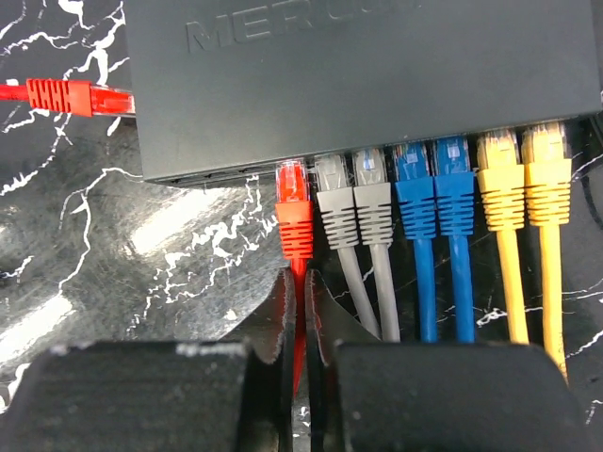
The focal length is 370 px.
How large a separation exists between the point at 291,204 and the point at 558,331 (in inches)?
4.09

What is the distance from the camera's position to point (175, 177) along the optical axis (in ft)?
0.458

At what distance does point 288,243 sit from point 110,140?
0.101 m

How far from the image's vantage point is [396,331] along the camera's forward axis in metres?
0.136

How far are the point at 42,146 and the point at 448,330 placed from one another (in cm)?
20.2

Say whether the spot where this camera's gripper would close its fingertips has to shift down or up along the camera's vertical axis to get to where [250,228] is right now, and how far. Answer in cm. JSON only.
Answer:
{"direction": "up", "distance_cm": 2.0}

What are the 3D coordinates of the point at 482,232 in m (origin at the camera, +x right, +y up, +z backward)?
(0.069, -0.001, -0.144)

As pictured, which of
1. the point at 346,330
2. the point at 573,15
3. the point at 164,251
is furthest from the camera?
the point at 164,251

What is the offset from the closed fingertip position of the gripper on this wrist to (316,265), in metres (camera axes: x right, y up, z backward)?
(0.006, 0.005, -0.006)

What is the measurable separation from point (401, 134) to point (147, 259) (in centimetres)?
12.2

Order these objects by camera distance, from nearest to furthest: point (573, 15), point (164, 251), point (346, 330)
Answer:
point (346, 330), point (573, 15), point (164, 251)

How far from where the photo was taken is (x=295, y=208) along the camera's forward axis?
13.6cm

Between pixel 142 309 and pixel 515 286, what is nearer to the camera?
pixel 515 286

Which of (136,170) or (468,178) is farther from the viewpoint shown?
(136,170)

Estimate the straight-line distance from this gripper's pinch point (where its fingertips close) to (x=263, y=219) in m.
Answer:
0.030

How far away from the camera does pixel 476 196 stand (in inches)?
5.64

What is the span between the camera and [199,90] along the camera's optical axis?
135 mm

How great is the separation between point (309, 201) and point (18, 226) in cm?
14.9

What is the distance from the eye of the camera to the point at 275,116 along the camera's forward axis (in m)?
0.130

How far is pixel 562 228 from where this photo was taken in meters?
0.139

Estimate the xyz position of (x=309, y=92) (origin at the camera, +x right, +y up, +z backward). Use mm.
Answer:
(1, 48, -128)

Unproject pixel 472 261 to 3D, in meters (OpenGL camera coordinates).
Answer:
(0.066, -0.012, -0.145)

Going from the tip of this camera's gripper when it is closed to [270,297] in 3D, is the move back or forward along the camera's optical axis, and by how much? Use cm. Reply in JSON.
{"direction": "back", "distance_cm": 3.8}

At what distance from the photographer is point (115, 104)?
14.7 cm

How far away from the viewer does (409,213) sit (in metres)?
0.132

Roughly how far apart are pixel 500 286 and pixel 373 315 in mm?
51

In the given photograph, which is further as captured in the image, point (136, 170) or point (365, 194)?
point (136, 170)
